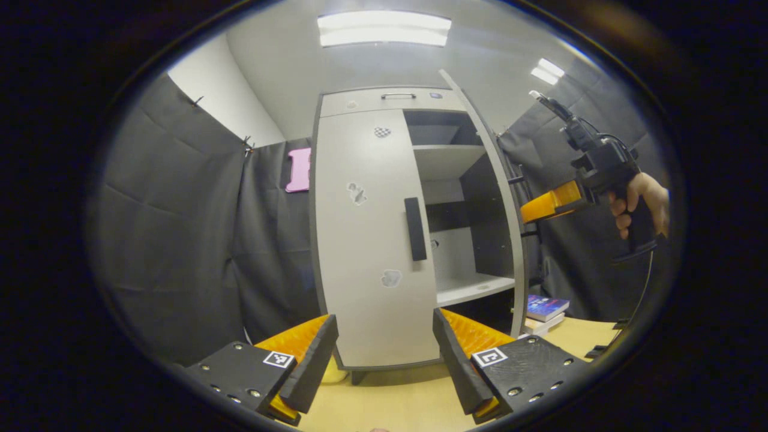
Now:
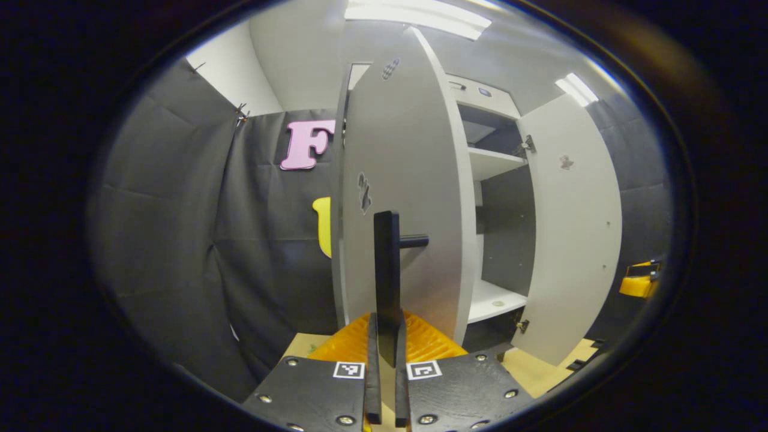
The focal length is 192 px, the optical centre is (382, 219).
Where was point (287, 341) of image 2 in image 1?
hidden
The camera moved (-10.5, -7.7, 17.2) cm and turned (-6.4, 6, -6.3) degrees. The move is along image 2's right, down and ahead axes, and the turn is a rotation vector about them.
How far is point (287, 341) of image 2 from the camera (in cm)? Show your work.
In image 1: hidden, so can't triangulate
Depth by eye: about 69.8 cm
